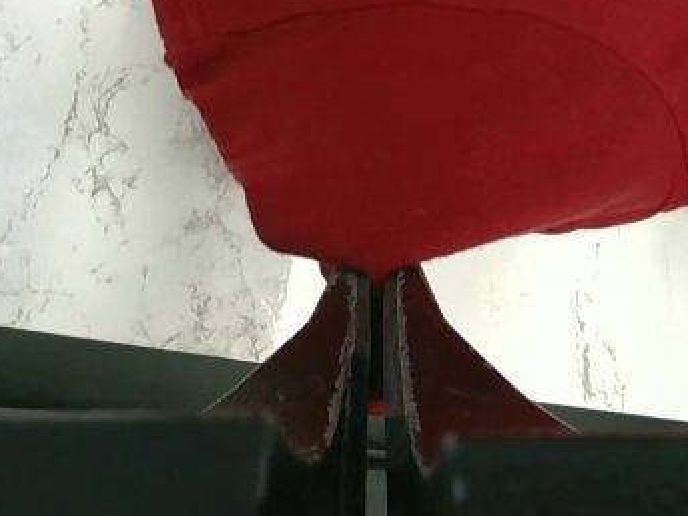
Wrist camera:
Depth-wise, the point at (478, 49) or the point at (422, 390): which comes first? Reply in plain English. The point at (422, 390) is closest.
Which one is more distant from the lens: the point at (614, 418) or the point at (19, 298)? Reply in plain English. The point at (614, 418) sits farther back.
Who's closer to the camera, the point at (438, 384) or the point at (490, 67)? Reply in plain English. The point at (438, 384) is closest.
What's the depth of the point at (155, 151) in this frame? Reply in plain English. Looks like 0.290 m.
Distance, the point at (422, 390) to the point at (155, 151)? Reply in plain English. Roughly 0.224 m in a straight line.
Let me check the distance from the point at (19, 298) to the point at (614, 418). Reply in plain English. About 0.267 m, straight-line.
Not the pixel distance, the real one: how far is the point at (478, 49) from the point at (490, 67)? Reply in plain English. About 0.009 m apart.
